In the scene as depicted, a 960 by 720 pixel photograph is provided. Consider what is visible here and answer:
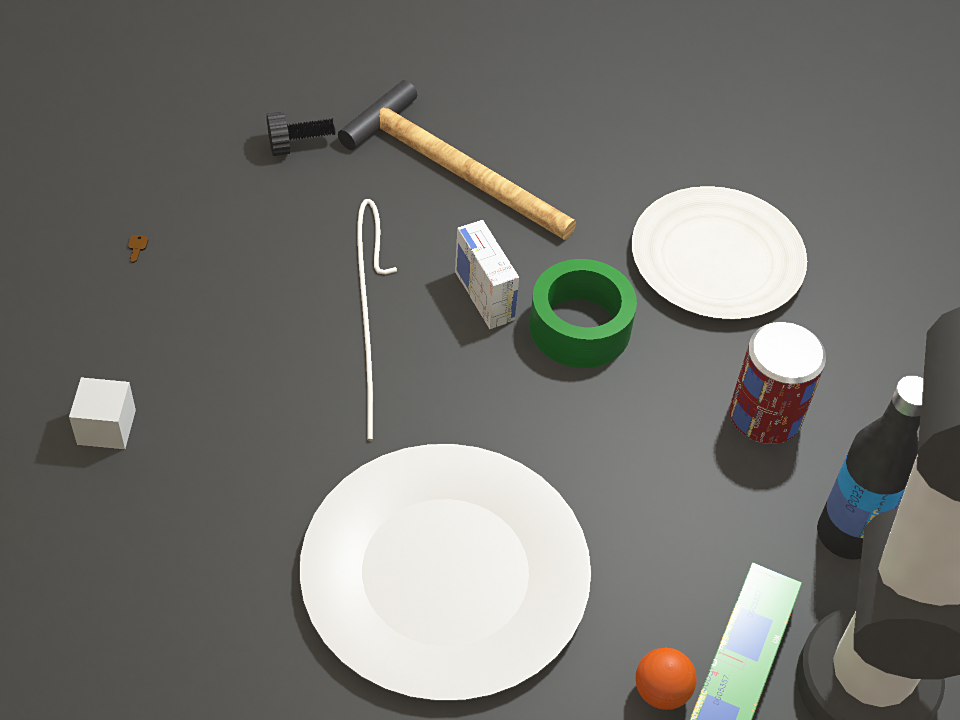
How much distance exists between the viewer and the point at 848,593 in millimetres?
1401

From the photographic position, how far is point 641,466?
1.476 metres

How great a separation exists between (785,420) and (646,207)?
339mm

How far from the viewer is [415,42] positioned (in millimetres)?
1835

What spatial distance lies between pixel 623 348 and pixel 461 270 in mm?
191

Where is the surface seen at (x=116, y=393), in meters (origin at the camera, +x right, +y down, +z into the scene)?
(-0.348, 0.032, 1.441)

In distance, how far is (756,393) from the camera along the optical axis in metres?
1.445

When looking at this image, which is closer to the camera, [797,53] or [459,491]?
[459,491]

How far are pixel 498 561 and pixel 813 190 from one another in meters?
0.614

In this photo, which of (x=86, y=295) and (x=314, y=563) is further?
(x=86, y=295)

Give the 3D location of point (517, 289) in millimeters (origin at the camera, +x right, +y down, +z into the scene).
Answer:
(38, -72, 1537)

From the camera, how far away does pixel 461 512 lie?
1429mm

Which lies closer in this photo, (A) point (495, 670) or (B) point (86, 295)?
(A) point (495, 670)

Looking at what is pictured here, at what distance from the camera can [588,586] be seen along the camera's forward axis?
1376 millimetres

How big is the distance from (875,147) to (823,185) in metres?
0.096

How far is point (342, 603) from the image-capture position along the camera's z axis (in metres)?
1.358

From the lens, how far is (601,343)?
1516mm

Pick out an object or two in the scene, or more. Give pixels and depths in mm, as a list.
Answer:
- box [486, 274]: 1522 mm
- can [777, 382]: 1416 mm
